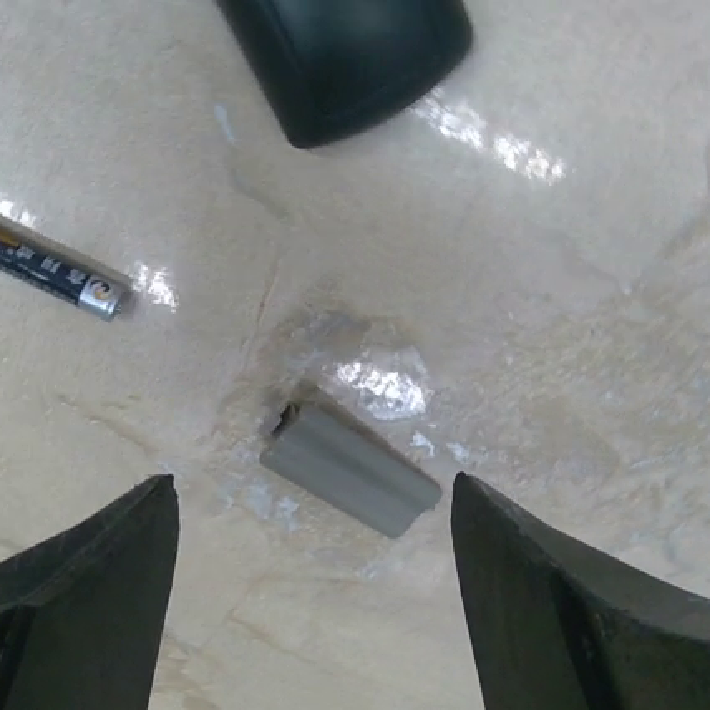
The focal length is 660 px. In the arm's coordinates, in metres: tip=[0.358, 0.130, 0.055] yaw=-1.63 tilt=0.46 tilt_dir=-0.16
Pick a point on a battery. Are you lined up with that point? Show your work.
Battery: pixel (38, 262)
Going straight down, the gripper lands at: (308, 420)
Offset right in the image ~ -0.067 m
Offset up in the image ~ 0.044 m
Image right, in the arm's axes = (cos(yaw), sin(yaw)) = (cos(-1.63), sin(-1.63)) = (-0.059, -0.998)
Image up, in the arm's axes = (-sin(yaw), cos(yaw)) = (0.998, -0.059)
Move = offset right * image right + offset up * image up = -0.067 * (-0.059, -0.998) + 0.044 * (0.998, -0.059) = (0.048, 0.064) m
Goal = tip + move = (0.358, 0.130) + (0.048, 0.064) = (0.406, 0.194) m
Length of the move = sqrt(0.048**2 + 0.064**2) = 0.080 m
Lined up (within 0.02 m)? 0.080 >= 0.02, so no
